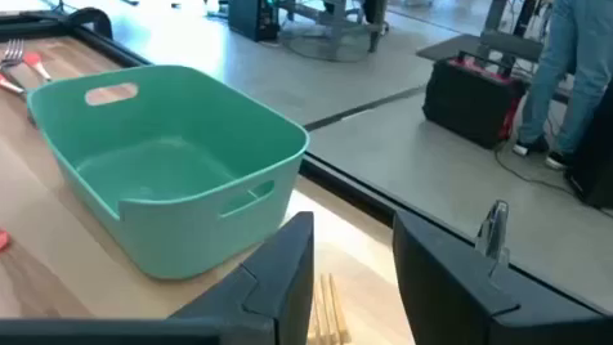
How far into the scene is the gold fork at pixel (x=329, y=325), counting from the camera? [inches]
10
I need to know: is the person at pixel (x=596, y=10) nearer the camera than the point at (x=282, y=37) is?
yes
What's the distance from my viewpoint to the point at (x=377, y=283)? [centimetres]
30
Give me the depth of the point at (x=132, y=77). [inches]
15
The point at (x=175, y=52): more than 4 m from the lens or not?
no
